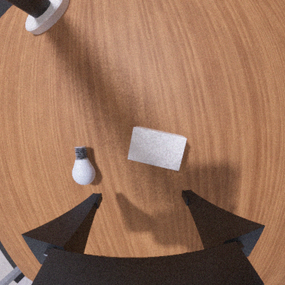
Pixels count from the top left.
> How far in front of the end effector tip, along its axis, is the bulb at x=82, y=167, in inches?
0.7 in
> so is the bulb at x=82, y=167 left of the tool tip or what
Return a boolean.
true
